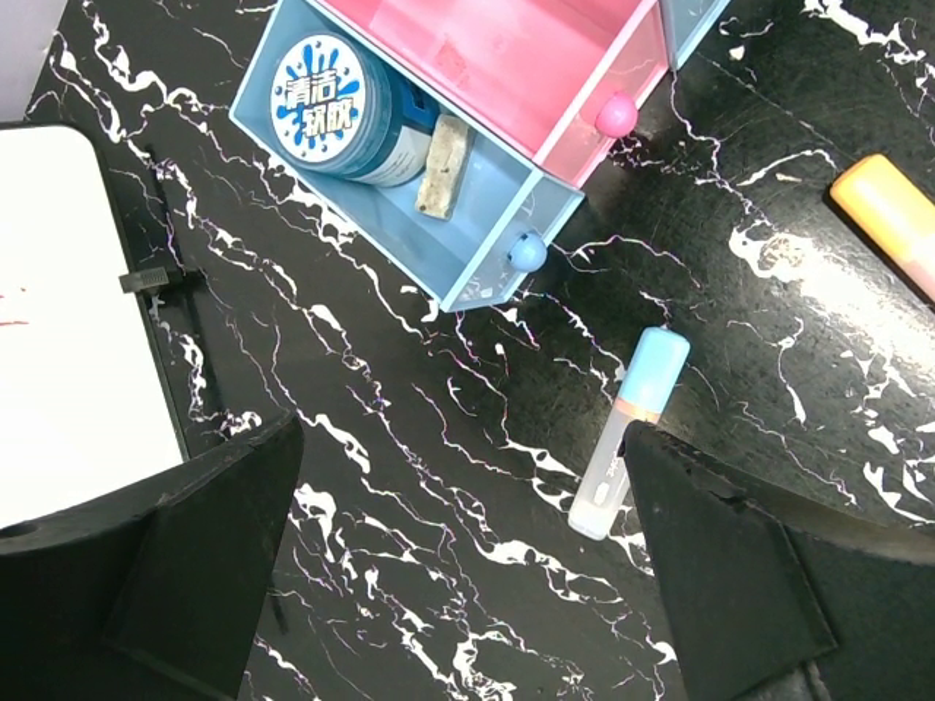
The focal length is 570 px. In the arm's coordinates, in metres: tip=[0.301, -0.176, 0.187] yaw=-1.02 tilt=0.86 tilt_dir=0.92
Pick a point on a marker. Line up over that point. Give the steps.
Marker: at (661, 354)
Going straight down, the gripper lands at: (588, 369)
Gap right in the image ≈ 0.039 m
Gap up in the image ≈ 0.011 m
Image right, in the arm's axes = (cos(yaw), sin(yaw)) = (cos(-1.02), sin(-1.02)) = (0.523, -0.852)
Image up, in the arm's axes = (-sin(yaw), cos(yaw)) = (0.852, 0.523)
Move = gap right × image right + gap up × image up = 0.039 × (0.523, -0.852) + 0.011 × (0.852, 0.523) = (0.030, -0.027) m
Goal = tip + move = (0.301, -0.176) + (0.030, -0.027) = (0.331, -0.203) m
Distance to move = √(0.030² + (-0.027)²) = 0.040 m
Lined up to begin with (within 0.02 m)? 0.040 ≥ 0.02, so no
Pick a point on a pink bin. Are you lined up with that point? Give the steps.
Pink bin: at (533, 69)
Going straight down, the gripper lands at: (588, 369)
Gap right in the image ≈ -0.033 m
Gap up in the image ≈ 0.161 m
Image right, in the arm's axes = (cos(yaw), sin(yaw)) = (cos(-1.02), sin(-1.02)) = (0.523, -0.852)
Image up, in the arm's axes = (-sin(yaw), cos(yaw)) = (0.852, 0.523)
Move = gap right × image right + gap up × image up = -0.033 × (0.523, -0.852) + 0.161 × (0.852, 0.523) = (0.120, 0.112) m
Goal = tip + move = (0.301, -0.176) + (0.120, 0.112) = (0.421, -0.064) m
Distance to move = √(0.120² + 0.112²) = 0.164 m
Lined up (within 0.02 m)? 0.164 ≥ 0.02, so no
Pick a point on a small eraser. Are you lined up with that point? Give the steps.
Small eraser: at (446, 164)
Going straight down, the gripper lands at: (588, 369)
Gap right in the image ≈ -0.077 m
Gap up in the image ≈ 0.111 m
Image right, in the arm's axes = (cos(yaw), sin(yaw)) = (cos(-1.02), sin(-1.02)) = (0.523, -0.852)
Image up, in the arm's axes = (-sin(yaw), cos(yaw)) = (0.852, 0.523)
Move = gap right × image right + gap up × image up = -0.077 × (0.523, -0.852) + 0.111 × (0.852, 0.523) = (0.054, 0.124) m
Goal = tip + move = (0.301, -0.176) + (0.054, 0.124) = (0.355, -0.052) m
Distance to move = √(0.054² + 0.124²) = 0.135 m
Lined up (within 0.02 m)? 0.135 ≥ 0.02, so no
